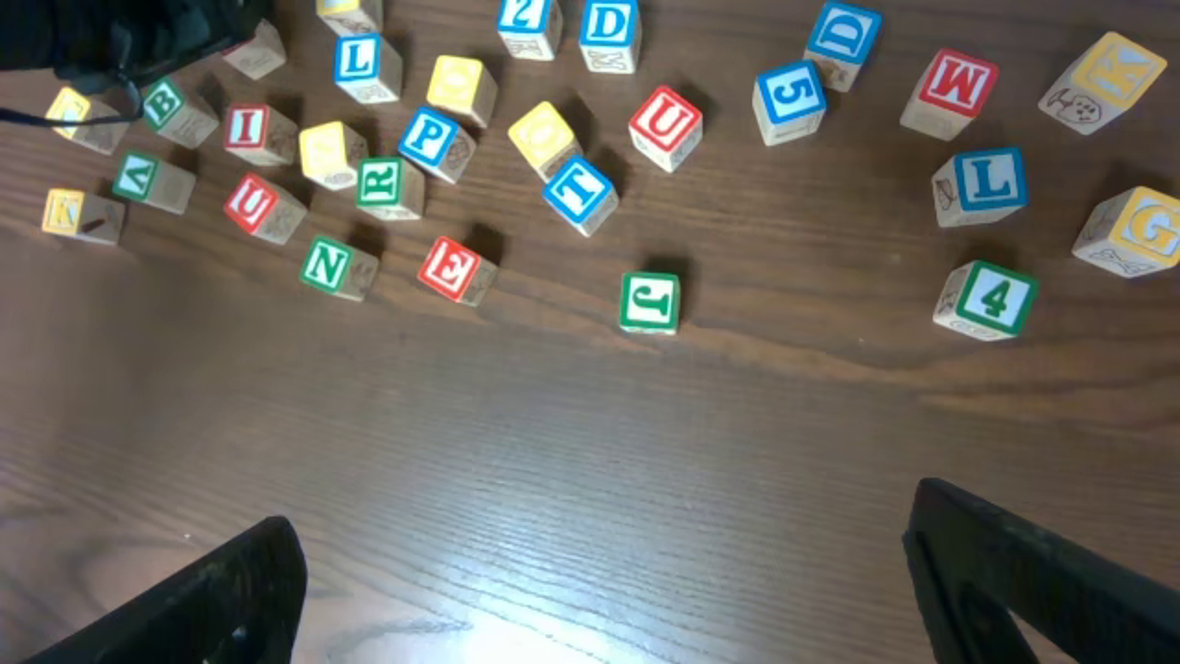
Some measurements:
<question>Which side of the blue-lettered block at (436, 146), right or left, should a spoon go if it must sit between the blue-lettered block at (436, 146) and the cube at (1129, 240) in the picture?</question>
<answer>Right.</answer>
<question>Someone faces the lens and wants the blue-lettered block at (436, 146). Starting from the cube at (1129, 240), which way should they reach, their right or left?</question>
<answer>Right.</answer>
